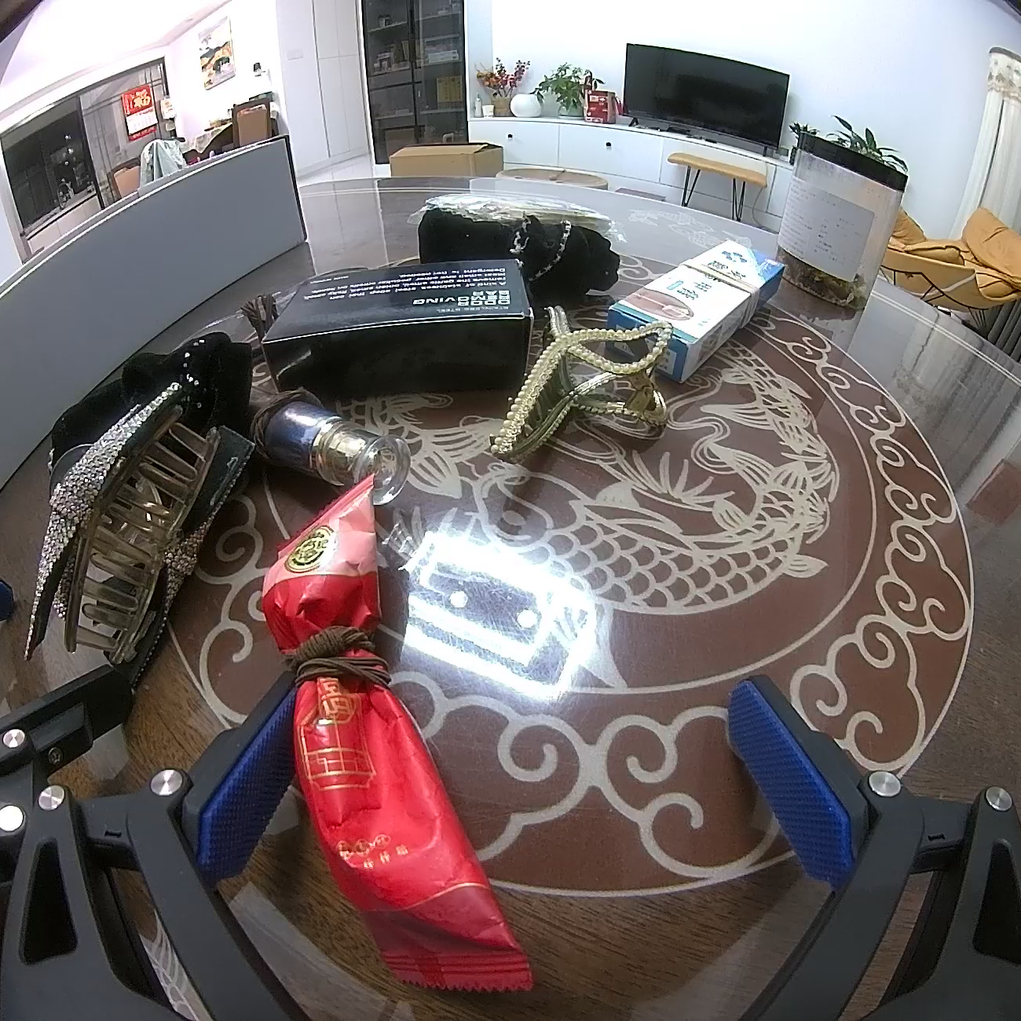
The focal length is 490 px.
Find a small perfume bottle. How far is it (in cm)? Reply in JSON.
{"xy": [307, 437], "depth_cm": 14.3}
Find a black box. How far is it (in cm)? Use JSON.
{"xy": [433, 327], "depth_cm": 16.2}
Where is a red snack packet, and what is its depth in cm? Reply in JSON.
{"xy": [398, 852], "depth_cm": 7.2}
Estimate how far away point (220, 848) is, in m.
0.055
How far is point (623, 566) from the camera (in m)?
0.139
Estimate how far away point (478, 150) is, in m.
2.049
